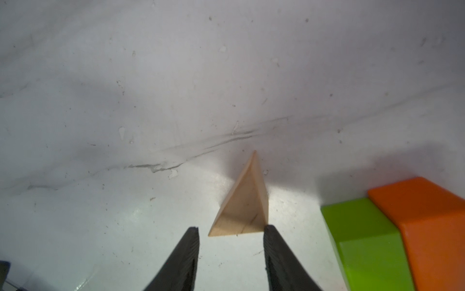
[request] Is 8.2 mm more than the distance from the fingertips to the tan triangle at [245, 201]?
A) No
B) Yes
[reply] A
